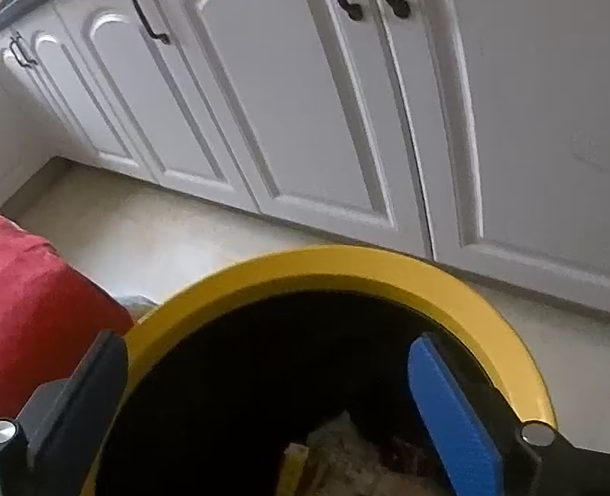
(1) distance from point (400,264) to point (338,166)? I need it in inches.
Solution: 19.1in
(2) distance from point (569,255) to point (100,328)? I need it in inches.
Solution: 22.4in
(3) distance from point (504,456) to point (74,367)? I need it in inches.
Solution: 10.3in
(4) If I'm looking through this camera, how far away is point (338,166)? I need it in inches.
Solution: 28.3in
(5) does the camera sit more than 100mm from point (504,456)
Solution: no
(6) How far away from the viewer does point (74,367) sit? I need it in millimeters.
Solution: 257mm
